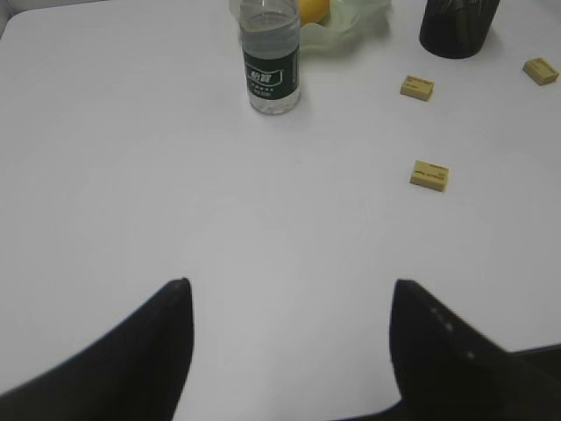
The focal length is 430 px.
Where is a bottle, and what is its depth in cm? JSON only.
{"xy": [269, 22], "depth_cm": 40.1}
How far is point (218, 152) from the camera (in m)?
0.45
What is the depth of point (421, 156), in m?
0.44
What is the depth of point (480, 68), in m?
0.51
